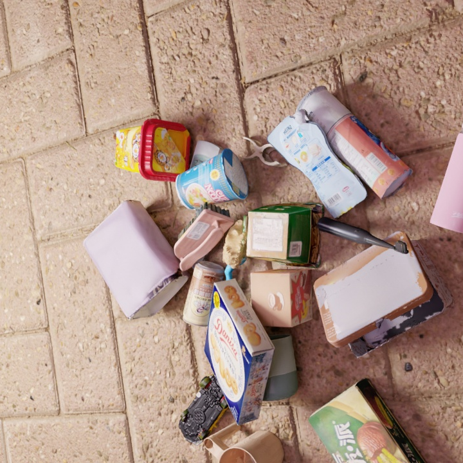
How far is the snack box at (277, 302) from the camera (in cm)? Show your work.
Endpoints: (250, 299), (312, 299)
True size ≈ 10.9 cm
Size in pixels = 312 - 250 = 62 px
Focal length ≈ 590 px
Distance from the camera = focal length * true size / size in pixels = 590 * 10.9 / 62 = 103.7 cm
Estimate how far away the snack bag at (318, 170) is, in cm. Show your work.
Endpoints: (280, 121), (354, 207)
True size ≈ 19.2 cm
Size in pixels = sqrt((354 - 280)^2 + (207 - 121)^2) = 113 px
Distance from the camera = focal length * true size / size in pixels = 590 * 19.2 / 113 = 100.2 cm
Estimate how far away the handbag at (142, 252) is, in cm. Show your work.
Endpoints: (108, 215), (164, 306)
True size ≈ 21.2 cm
Size in pixels = sqrt((164 - 108)^2 + (306 - 215)^2) = 107 px
Distance from the camera = focal length * true size / size in pixels = 590 * 21.2 / 107 = 116.9 cm
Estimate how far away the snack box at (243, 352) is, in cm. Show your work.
Endpoints: (230, 279), (241, 424)
True size ≈ 25.4 cm
Size in pixels = sqrt((241 - 230)^2 + (424 - 279)^2) = 145 px
Distance from the camera = focal length * true size / size in pixels = 590 * 25.4 / 145 = 103.4 cm
